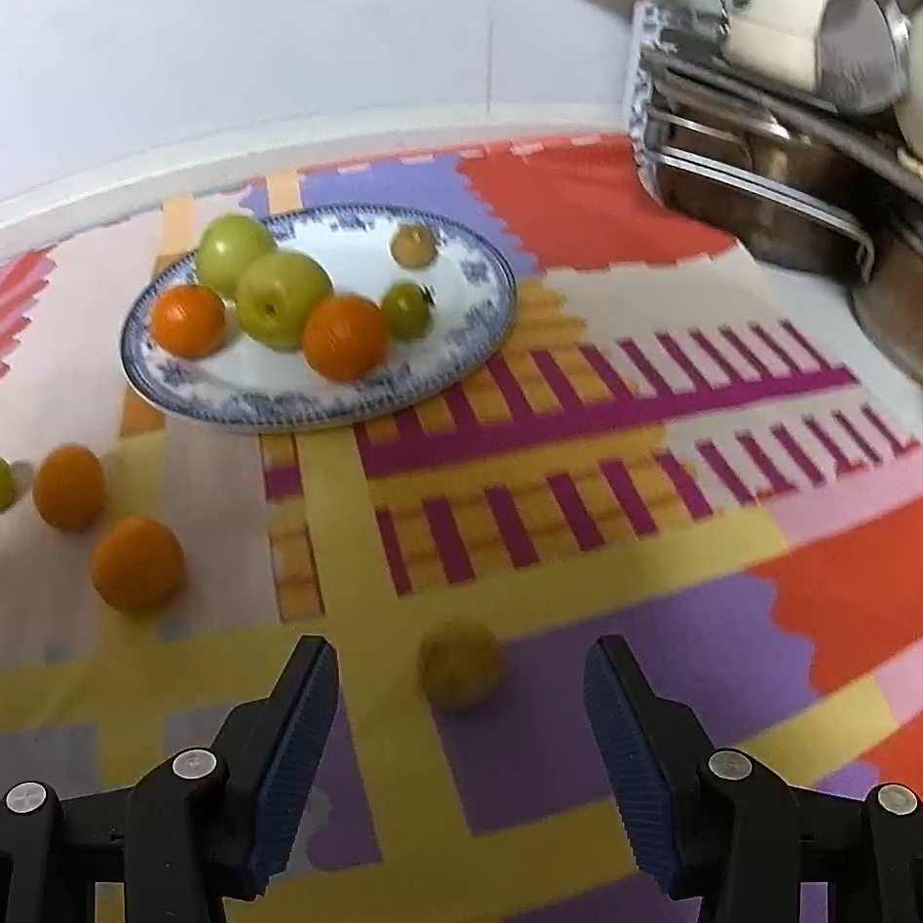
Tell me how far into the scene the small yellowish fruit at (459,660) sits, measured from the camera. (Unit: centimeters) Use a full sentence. The distance from the camera to the small yellowish fruit at (459,660) is 16.6 centimeters.
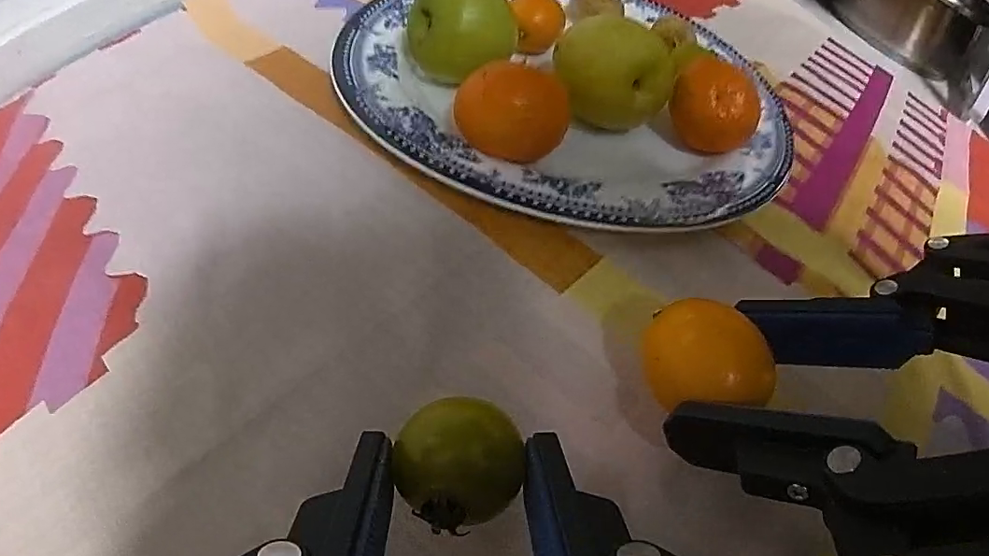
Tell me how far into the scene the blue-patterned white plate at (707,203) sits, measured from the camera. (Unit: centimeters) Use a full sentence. The distance from the camera to the blue-patterned white plate at (707,203) is 19.6 centimeters.
